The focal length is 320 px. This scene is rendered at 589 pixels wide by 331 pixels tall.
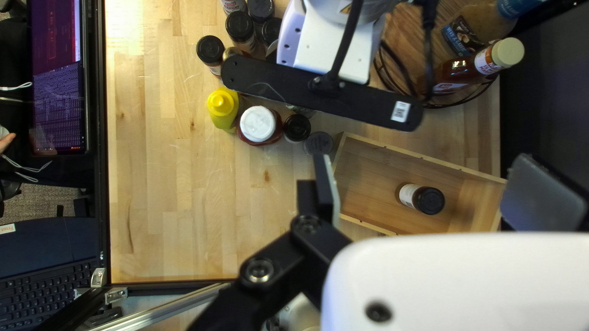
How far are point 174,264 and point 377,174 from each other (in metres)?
0.431

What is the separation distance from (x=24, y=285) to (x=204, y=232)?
21.66 inches

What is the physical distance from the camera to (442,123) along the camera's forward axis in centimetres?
63.1

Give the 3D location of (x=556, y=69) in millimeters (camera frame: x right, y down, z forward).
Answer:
(580, -198, 695)

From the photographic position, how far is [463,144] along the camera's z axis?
0.632m

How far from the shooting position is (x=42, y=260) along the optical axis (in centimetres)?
81.5

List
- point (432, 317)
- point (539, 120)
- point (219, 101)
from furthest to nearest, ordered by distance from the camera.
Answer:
1. point (539, 120)
2. point (219, 101)
3. point (432, 317)

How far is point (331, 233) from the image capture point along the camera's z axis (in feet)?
0.357

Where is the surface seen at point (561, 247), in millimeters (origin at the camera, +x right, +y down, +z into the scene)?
(72, 23, 84)

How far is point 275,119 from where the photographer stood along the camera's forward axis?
0.489 meters

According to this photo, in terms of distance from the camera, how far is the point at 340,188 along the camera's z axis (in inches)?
24.47

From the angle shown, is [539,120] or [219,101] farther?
[539,120]

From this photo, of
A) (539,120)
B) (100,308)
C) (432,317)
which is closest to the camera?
(432,317)

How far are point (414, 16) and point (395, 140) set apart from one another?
23.3cm

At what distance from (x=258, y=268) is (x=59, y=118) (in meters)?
0.712

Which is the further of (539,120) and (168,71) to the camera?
(539,120)

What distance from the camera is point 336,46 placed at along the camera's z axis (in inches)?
11.36

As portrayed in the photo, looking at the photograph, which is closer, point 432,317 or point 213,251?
point 432,317

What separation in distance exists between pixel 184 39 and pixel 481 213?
62.8 centimetres

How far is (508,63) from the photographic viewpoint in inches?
15.85

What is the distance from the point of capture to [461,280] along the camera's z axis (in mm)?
75

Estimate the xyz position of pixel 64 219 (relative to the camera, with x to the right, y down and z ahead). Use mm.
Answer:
(-566, 151, 815)

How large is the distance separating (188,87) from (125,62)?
130 mm
